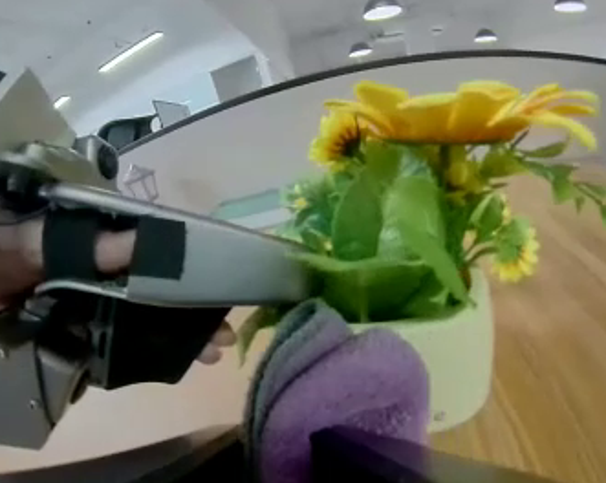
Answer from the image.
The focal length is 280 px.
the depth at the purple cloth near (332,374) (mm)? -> 85
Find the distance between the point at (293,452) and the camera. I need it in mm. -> 73
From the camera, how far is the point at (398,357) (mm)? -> 93
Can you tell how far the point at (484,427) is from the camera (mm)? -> 116
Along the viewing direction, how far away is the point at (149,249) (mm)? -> 78
